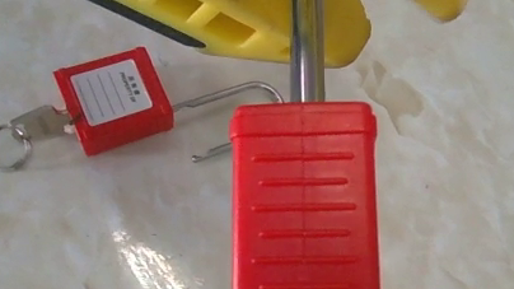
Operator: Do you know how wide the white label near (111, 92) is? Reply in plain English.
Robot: The white label near (111, 92) is roughly 3.0 cm across.
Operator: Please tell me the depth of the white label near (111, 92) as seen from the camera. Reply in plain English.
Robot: The white label near (111, 92) is at a depth of 23.3 cm.
